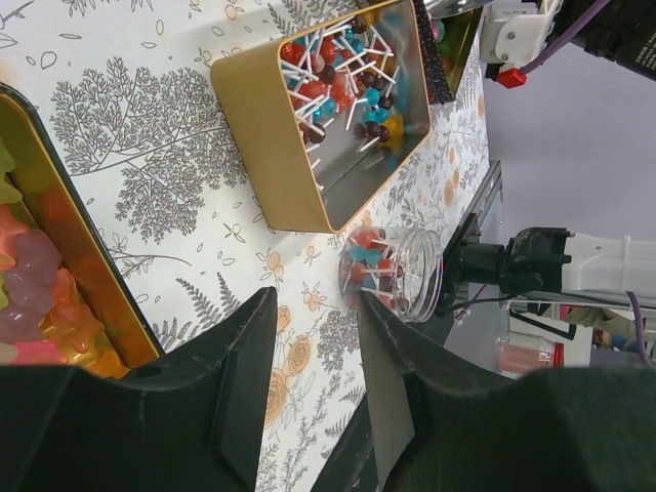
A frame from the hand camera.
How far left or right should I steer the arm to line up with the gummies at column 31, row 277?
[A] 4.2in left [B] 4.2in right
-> A
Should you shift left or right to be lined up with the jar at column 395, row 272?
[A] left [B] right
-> B
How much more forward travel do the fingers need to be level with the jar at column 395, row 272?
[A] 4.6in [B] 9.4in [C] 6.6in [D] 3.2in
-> A
